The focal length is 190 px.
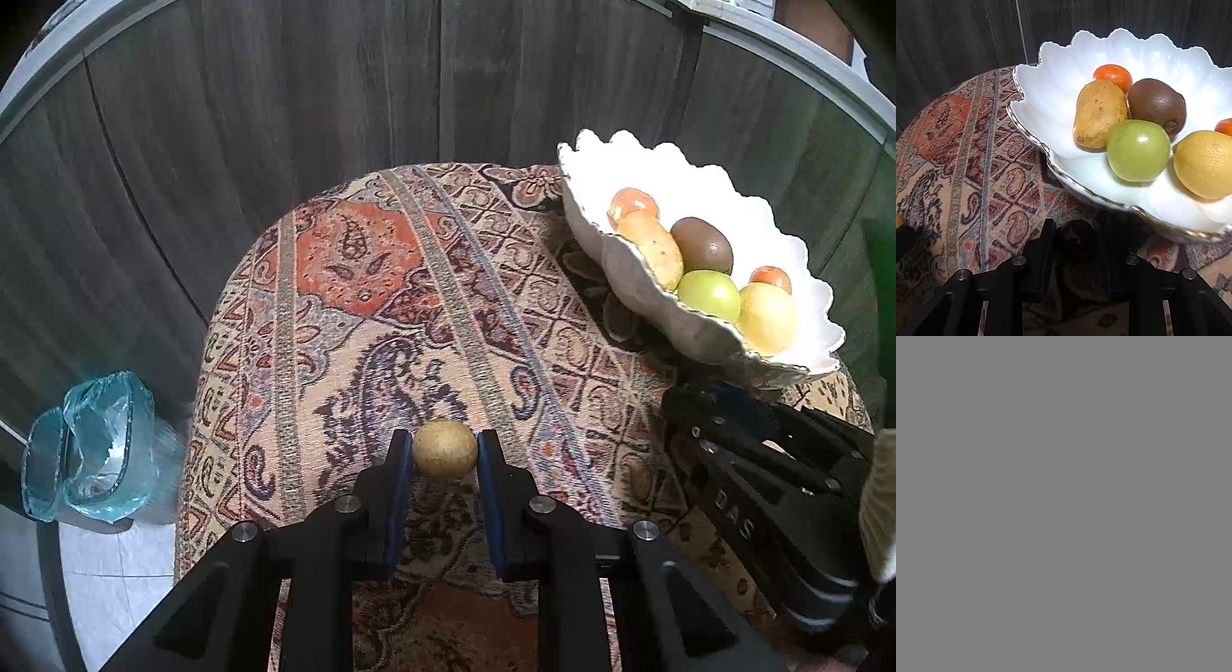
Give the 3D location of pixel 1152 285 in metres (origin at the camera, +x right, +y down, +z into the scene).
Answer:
(0.033, 0.044, 0.057)

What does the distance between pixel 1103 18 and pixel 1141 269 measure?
1.529 ft

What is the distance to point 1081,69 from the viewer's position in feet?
0.688

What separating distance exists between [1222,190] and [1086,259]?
0.107 meters

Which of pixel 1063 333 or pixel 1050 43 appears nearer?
pixel 1063 333

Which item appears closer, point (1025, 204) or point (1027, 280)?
point (1027, 280)

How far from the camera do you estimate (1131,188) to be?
14.1cm

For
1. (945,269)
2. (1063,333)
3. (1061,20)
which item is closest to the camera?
(1063,333)

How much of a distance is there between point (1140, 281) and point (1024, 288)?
1.79 inches

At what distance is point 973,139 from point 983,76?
164 mm

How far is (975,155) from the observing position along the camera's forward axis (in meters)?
0.183

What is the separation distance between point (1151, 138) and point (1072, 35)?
36.9 centimetres

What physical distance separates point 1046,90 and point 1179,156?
0.431 ft

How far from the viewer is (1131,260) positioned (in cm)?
7.4

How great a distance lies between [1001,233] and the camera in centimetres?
13.6

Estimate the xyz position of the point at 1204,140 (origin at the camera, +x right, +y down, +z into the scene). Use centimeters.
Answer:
(9.6, -2.0, 10.6)

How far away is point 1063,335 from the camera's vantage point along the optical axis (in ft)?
0.293

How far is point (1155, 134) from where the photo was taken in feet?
0.381

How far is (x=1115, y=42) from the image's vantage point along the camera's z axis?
21.8 cm

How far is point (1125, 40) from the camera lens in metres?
0.218

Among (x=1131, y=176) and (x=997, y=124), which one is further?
(x=997, y=124)

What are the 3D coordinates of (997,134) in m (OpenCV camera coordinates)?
(-0.072, -0.037, 0.199)

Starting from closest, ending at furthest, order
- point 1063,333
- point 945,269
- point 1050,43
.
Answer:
1. point 1063,333
2. point 945,269
3. point 1050,43
